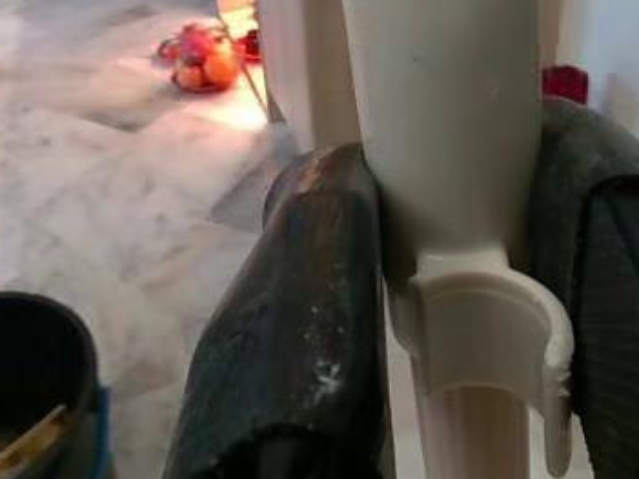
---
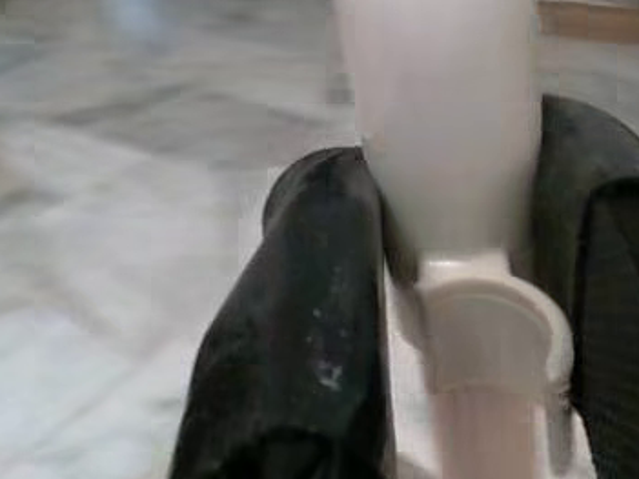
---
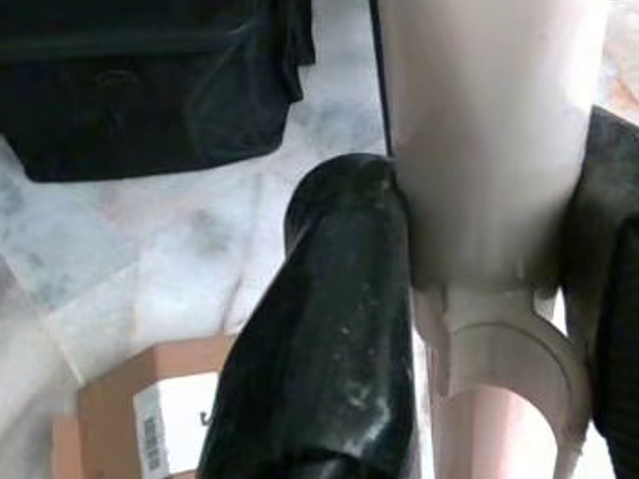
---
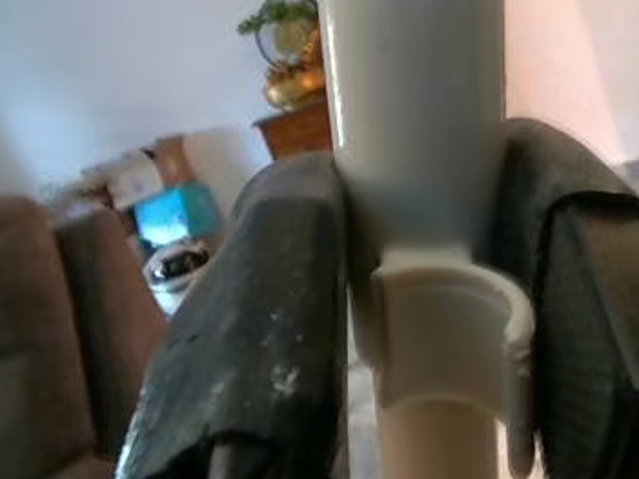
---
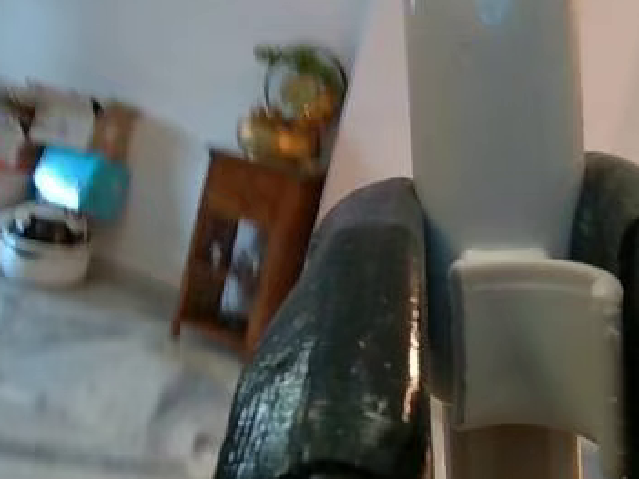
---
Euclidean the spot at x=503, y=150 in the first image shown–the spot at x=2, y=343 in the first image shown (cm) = 92.6
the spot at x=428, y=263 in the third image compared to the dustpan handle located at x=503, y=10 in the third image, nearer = dustpan handle located at x=503, y=10 in the third image
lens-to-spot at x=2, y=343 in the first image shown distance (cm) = 90.9
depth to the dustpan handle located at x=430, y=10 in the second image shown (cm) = 6.9
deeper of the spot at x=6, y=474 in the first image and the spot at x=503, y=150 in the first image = spot at x=6, y=474 in the first image
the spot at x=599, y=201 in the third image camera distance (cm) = 7.3
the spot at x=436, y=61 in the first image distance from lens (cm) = 7.1
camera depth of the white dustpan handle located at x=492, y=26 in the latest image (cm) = 8.2
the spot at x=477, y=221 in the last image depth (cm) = 8.4
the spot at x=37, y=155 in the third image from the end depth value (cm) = 93.3
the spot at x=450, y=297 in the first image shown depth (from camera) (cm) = 7.8
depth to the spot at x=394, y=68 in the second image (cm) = 7.3
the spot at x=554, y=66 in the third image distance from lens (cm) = 6.6
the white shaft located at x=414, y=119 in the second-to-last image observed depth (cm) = 7.9
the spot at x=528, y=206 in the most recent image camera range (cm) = 8.2
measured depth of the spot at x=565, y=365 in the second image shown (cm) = 7.2
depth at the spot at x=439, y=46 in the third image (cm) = 6.7
